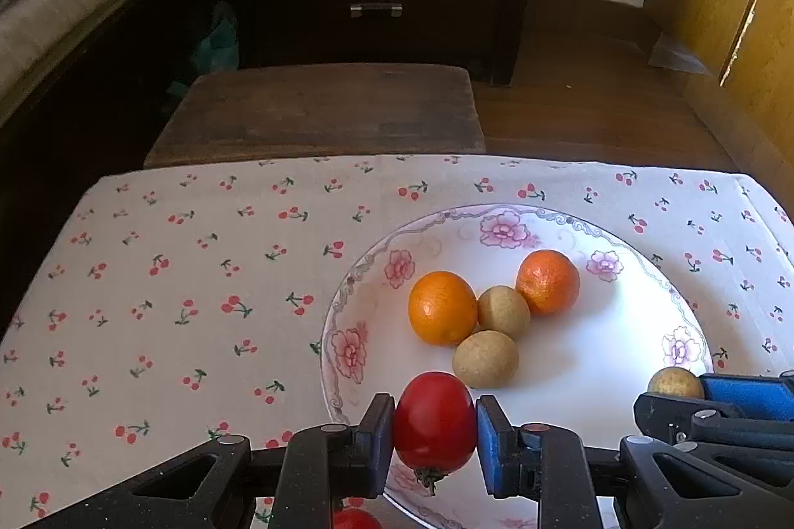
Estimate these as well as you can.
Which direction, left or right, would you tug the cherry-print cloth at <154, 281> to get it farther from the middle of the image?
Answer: Left
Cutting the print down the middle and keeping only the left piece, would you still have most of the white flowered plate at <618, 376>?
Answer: No
